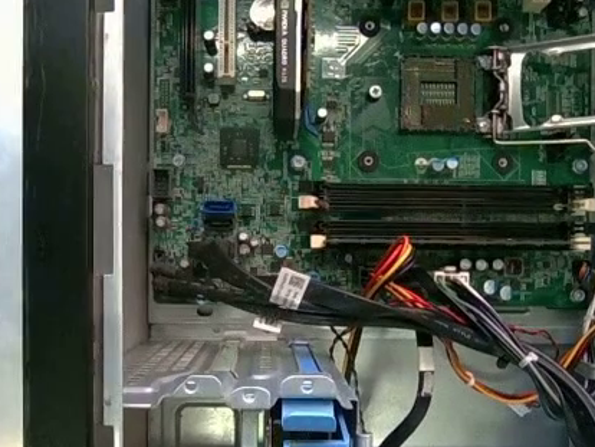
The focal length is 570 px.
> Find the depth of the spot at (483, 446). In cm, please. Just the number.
33.3
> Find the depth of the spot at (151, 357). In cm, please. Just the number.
24.8
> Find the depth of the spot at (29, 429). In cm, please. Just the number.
15.2
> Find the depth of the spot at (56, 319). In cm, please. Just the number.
15.5
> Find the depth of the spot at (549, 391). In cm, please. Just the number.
25.0
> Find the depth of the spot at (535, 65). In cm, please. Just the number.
32.9
